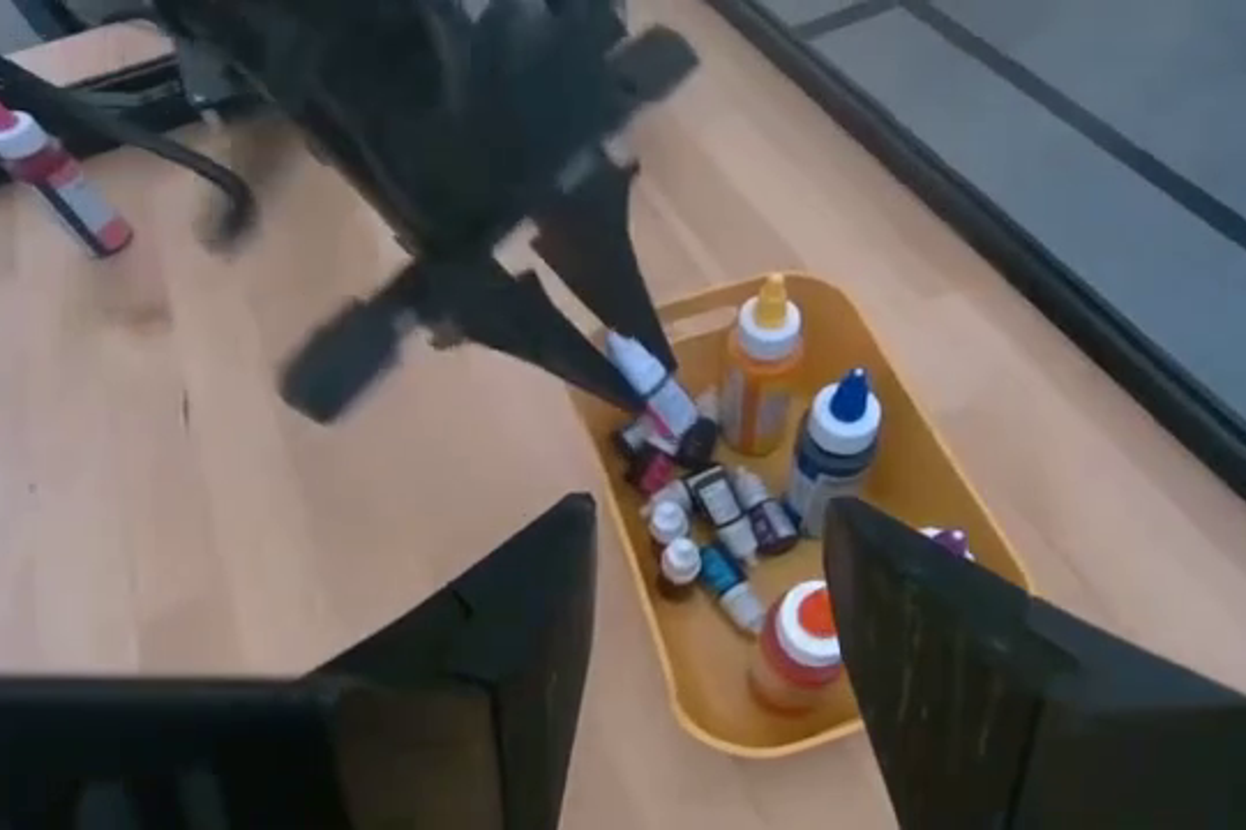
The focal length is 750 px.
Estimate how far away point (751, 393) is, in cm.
35.4
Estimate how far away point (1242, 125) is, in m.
1.816
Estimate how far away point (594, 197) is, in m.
0.254
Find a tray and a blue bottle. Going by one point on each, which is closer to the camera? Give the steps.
Tray: at (921, 492), depth ~ 33.6 cm
Blue bottle: at (845, 418), depth ~ 30.1 cm
Compare the depths: 30.1 < 33.6
Closer: blue bottle
